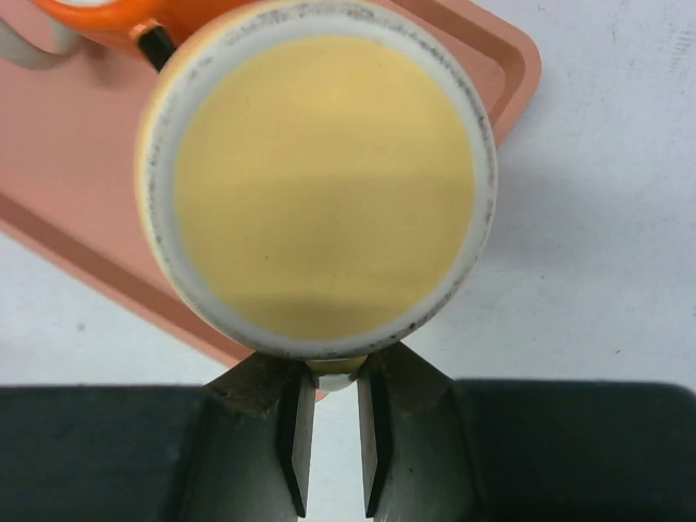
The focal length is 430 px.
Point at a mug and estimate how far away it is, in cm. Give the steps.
Location: (318, 171)
Opposite edges: (136, 179), (496, 179)
Size in the image = 496 - 136 = 360 px
Real size ≈ 7.0 cm
Distance from the camera = focal length * real size / size in the image = 430 * 7.0 / 360 = 8.4 cm
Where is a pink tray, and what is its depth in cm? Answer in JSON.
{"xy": [69, 119], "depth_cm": 25.2}
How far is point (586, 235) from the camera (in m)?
0.238
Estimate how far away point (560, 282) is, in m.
0.246
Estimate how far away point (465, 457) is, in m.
0.032
